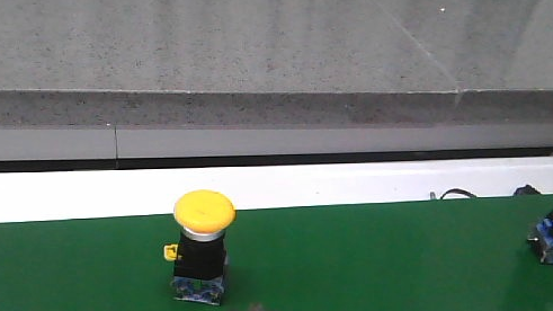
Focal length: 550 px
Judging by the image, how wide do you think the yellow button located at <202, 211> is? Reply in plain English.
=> Roughly 38 mm.
